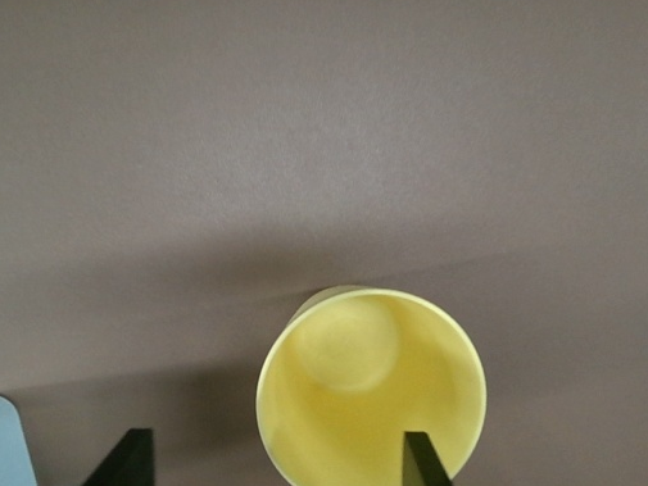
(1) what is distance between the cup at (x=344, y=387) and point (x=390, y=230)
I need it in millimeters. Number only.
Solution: 83
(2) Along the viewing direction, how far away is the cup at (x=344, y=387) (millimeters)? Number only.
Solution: 250
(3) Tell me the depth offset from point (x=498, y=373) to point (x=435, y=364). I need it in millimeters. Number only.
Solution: -42
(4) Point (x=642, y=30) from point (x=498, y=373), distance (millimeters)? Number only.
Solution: 181
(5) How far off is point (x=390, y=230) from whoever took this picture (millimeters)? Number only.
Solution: 244
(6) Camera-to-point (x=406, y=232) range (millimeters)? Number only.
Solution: 245
